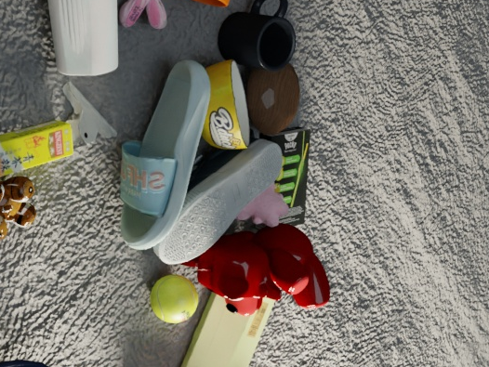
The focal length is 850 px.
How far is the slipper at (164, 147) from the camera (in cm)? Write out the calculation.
Edge pixels: (182, 60), (134, 249)
Actual size across the view ≈ 24.4 cm
Size in pixels = √((182 - 134)² + (249 - 60)²) = 195 px
Distance from the camera = focal length × actual size / size in pixels = 850 × 24.4 / 195 = 106.4 cm
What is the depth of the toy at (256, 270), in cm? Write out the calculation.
Edge pixels: (199, 283), (321, 262)
Actual size across the view ≈ 17.0 cm
Size in pixels = √((321 - 199)² + (283 - 262)²) = 124 px
Distance from the camera = focal length × actual size / size in pixels = 850 × 17.0 / 124 = 116.5 cm
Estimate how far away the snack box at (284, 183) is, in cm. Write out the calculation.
Edge pixels: (284, 130), (303, 223)
Actual size across the view ≈ 14.0 cm
Size in pixels = √((303 - 284)² + (223 - 130)²) = 95 px
Distance from the camera = focal length × actual size / size in pixels = 850 × 14.0 / 95 = 125.3 cm
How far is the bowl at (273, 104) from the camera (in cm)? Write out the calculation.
Edge pixels: (273, 70), (273, 135)
Actual size across the view ≈ 9.1 cm
Size in pixels = 135 - 70 = 65 px
Distance from the camera = focal length × actual size / size in pixels = 850 × 9.1 / 65 = 119.0 cm
